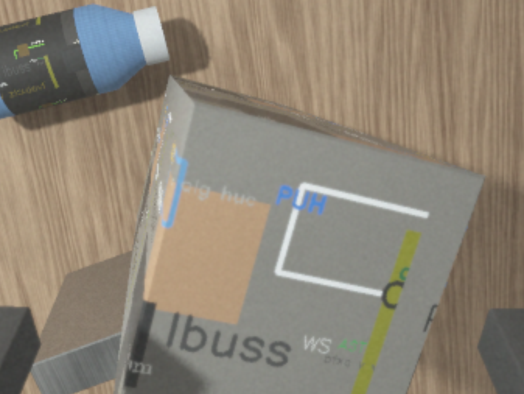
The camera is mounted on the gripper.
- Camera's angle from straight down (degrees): 17
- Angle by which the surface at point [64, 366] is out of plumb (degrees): 90
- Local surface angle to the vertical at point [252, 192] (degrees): 90
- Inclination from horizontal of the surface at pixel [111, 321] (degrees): 90
